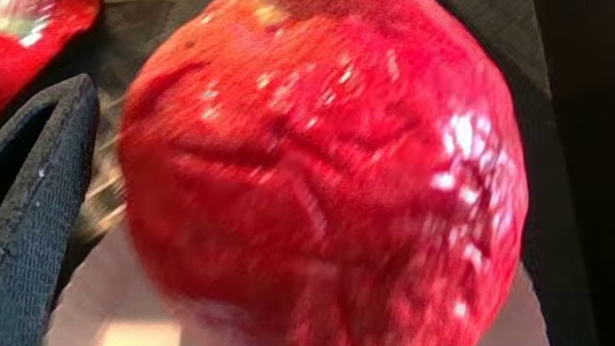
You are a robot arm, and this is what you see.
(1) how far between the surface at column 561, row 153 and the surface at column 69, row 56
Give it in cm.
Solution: 15.1 cm
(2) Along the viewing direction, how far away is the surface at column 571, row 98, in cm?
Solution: 21.7 cm
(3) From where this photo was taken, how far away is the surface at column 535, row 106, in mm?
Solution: 228 mm
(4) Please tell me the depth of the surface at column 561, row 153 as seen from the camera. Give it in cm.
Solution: 21.8 cm
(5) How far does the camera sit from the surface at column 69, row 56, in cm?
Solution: 22.6 cm
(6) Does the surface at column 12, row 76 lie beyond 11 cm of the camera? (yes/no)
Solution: yes
